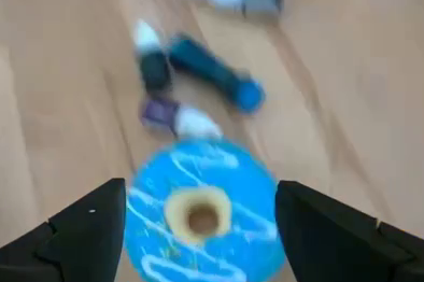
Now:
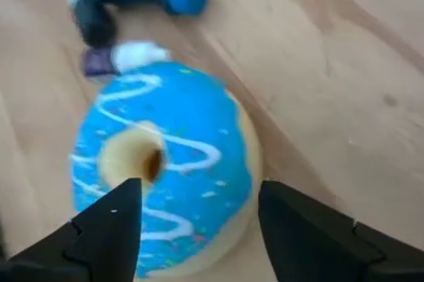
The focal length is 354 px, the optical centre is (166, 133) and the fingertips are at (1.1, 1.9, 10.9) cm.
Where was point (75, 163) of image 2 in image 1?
[138, 197]
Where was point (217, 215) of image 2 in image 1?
[264, 273]
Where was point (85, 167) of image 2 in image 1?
[151, 206]
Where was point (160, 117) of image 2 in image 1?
[233, 190]
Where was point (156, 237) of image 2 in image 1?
[214, 278]
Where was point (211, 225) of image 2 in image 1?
[257, 277]
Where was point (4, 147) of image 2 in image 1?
[3, 135]
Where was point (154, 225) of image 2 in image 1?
[214, 269]
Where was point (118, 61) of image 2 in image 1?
[181, 123]
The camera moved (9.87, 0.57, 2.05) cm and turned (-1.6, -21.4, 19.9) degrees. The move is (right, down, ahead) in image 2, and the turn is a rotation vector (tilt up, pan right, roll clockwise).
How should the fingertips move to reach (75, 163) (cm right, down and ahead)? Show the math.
Match in image 1: (138, 197)
Lens distortion: small
Without the rotation = (138, 197) rotated by (1.6, 21.4, -19.9) degrees = (294, 172)
Shift in x = 294 - 75 = 219 px
Pixels from centre = 294 - 166 = 128 px
Depth = (focal length · move right - pixels from centre · move ahead) / shift = (354 · 9.87 - 128 · 2.05) / 219 = (3493.98 - 262.4) / 219 = 3231.58 / 219 = 14.8 cm
Right of the camera = (x - centre x) · depth / focal length = (75 - 166) · 14.8 / 354 = -3.8 cm
Down from the camera = (y - centre y) · depth / focal length = (163 - 133) · 14.8 / 354 = 1.3 cm
From the fingertips = (right, down, depth) - fingertips = (-3.8, 1.3, 14.8) - (1.1, 1.9, 10.9) = (-4.9, -0.6, 3.9) cm
Between the fingers? no
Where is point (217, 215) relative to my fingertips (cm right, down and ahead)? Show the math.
Match in image 1: (264, 273)
Lens distortion: small
Without the rotation = (264, 273) rotated by (1.6, 21.4, -19.9) degrees = (482, 216)
Shift in x = 482 - 217 = 265 px
Pixels from centre = 482 - 166 = 316 px
Depth = (focal length · move right - pixels from centre · move ahead) / shift = (354 · 9.87 - 316 · 2.05) / 265 = (3493.98 - 647.8) / 265 = 2846.18 / 265 = 10.7 cm
Right of the camera = (x - centre x) · depth / focal length = (217 - 166) · 10.7 / 354 = 1.5 cm
Down from the camera = (y - centre y) · depth / focal length = (215 - 133) · 10.7 / 354 = 2.5 cm
From the fingertips = (right, down, depth) - fingertips = (1.5, 2.5, 10.7) - (1.1, 1.9, 10.9) = (0.4, 0.6, -0.2) cm
Between the fingers? yes
